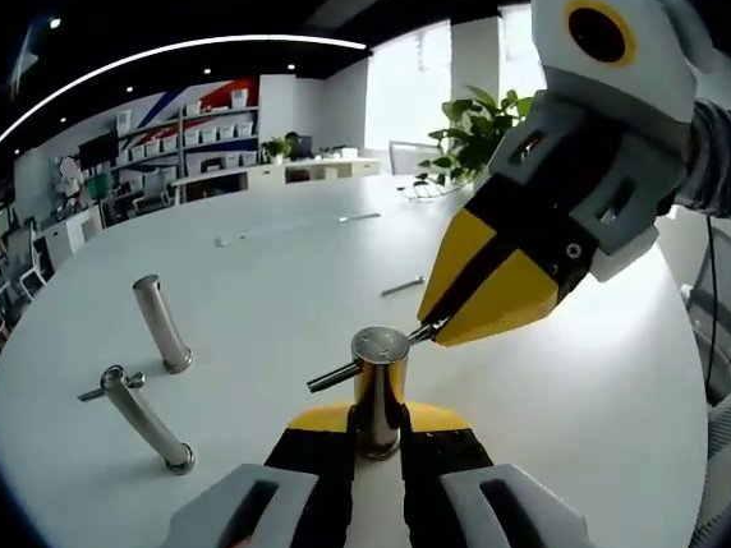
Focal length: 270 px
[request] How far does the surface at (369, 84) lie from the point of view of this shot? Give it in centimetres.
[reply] 366.3 cm
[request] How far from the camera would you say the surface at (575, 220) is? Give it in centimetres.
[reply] 7.3 cm
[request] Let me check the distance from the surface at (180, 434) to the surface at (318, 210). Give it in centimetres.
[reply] 49.0 cm
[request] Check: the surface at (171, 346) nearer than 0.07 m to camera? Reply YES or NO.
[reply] NO
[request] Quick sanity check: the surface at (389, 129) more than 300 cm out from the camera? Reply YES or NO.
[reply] YES
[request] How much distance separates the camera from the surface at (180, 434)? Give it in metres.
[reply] 0.103 m
